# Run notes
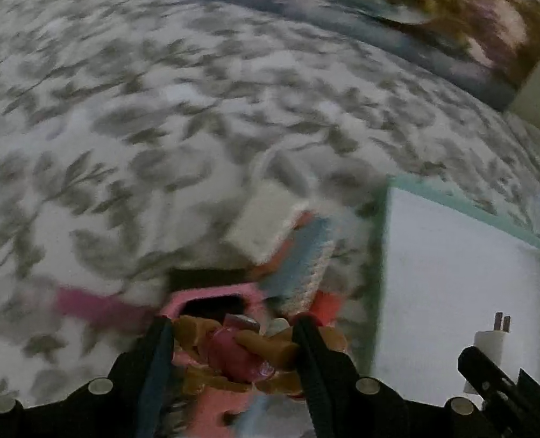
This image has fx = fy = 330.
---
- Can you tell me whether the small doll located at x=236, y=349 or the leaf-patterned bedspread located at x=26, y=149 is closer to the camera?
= small doll
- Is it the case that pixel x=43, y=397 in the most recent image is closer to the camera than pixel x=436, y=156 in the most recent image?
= Yep.
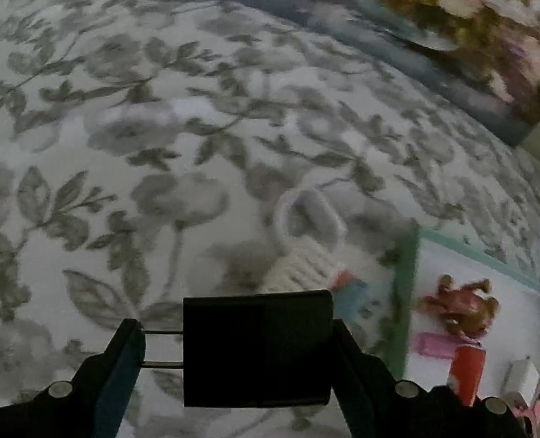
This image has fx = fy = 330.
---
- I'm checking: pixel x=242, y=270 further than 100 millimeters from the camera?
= Yep.
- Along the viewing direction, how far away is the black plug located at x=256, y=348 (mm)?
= 97
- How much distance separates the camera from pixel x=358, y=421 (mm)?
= 75
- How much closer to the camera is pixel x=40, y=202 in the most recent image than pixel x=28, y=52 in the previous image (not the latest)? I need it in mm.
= 102
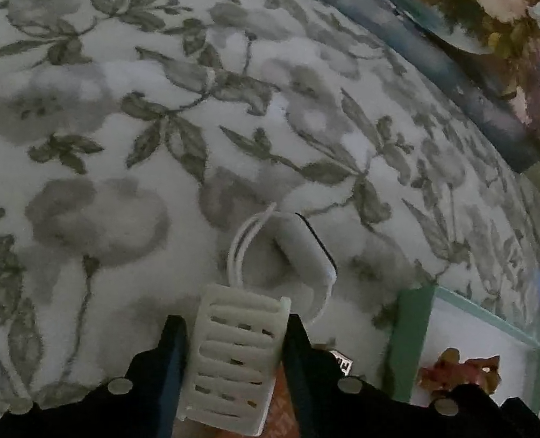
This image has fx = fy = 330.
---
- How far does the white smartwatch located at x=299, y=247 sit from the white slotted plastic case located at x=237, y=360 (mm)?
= 64
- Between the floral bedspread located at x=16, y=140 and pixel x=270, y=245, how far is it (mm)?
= 144
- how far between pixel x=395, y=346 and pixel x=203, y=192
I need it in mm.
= 146
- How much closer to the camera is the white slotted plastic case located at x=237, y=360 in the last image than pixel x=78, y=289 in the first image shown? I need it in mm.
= 95
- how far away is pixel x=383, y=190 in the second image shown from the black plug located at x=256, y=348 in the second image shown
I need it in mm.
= 230
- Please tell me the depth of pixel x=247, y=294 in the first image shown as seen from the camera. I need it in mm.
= 187
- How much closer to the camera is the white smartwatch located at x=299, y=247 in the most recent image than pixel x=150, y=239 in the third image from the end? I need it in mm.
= 83
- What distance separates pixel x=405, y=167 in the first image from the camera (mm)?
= 318
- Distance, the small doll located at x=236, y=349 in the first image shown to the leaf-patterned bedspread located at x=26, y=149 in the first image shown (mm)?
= 274
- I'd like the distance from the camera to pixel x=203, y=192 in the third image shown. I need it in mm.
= 163
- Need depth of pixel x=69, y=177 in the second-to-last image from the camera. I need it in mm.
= 209
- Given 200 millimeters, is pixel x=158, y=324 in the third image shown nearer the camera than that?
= Yep.
